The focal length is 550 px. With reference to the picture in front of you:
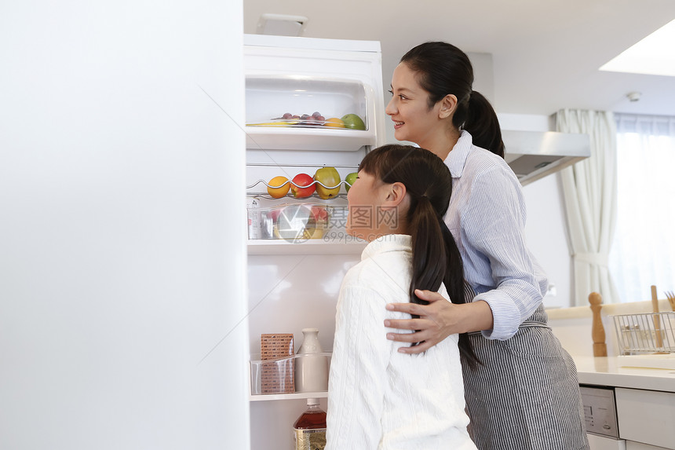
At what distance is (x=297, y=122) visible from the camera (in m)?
1.42

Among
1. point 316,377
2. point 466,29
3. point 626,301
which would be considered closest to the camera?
point 316,377

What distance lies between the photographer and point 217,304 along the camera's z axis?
23 cm

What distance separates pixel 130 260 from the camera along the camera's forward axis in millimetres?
228

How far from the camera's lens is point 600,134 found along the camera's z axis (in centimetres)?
361

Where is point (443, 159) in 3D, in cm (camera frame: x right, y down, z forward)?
(21, -13, 108)

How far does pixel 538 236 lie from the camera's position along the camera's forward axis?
3.51 meters

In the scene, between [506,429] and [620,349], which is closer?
[506,429]

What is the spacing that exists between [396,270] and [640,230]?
3355 mm

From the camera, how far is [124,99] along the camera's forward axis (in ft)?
0.77

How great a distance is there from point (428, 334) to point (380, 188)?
28 centimetres

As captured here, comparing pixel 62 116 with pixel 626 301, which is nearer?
pixel 62 116

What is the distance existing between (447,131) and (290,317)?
2.18 ft

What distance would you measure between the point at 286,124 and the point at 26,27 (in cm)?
119

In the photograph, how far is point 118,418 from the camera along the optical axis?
220 mm

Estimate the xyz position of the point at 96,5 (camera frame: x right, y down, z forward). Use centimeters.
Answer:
(-10, -9, 24)

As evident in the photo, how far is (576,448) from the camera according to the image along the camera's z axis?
0.87 metres

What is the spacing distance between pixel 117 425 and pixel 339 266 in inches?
50.8

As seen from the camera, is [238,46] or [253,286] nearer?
[238,46]

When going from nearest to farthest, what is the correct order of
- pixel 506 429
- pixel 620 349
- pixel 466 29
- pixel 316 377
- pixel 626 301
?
pixel 506 429
pixel 316 377
pixel 620 349
pixel 466 29
pixel 626 301

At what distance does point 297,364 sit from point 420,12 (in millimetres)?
1700

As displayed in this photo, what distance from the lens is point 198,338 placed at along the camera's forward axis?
227 millimetres

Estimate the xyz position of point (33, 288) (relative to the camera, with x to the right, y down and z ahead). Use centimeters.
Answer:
(-12, 3, 22)
